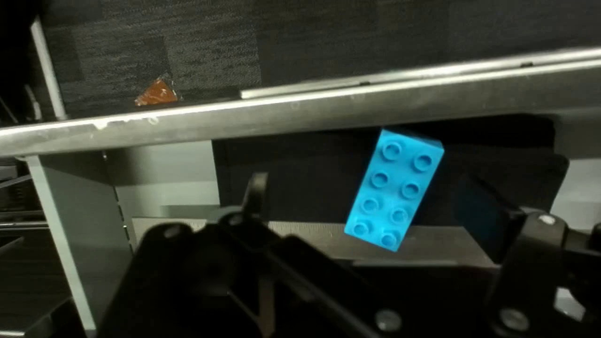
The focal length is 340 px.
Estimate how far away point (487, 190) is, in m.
0.14
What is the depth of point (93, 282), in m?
0.26
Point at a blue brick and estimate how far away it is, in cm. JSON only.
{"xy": [405, 157], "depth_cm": 18.2}
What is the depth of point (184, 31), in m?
1.13
